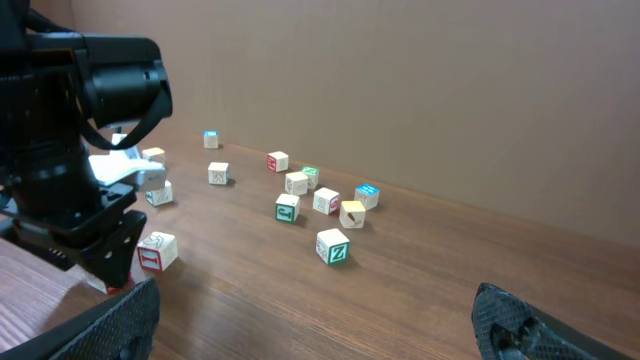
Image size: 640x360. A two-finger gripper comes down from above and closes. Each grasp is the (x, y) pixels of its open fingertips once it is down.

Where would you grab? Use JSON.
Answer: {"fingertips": [[312, 200], [339, 212]]}

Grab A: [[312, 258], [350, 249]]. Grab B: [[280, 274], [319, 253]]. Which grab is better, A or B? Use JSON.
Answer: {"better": "A", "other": "finger_hits_object"}

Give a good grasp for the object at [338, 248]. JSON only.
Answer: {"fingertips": [[309, 257], [351, 248]]}

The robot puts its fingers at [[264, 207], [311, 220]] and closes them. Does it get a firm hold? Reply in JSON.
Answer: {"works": true}

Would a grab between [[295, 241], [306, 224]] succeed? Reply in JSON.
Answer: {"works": false, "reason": "misses"}

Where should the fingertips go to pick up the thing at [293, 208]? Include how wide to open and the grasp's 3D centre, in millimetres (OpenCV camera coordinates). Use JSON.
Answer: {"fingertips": [[268, 207], [309, 218]], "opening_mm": 68, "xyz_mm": [-43, 51, 489]}

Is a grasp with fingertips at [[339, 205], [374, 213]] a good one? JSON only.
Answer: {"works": false, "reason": "misses"}

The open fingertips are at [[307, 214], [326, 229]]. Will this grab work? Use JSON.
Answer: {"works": false, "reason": "misses"}

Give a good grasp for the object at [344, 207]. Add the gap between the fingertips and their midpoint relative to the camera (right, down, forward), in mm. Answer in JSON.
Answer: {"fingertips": [[332, 215], [369, 225]], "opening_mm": 57, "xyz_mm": [51, 62, 486]}

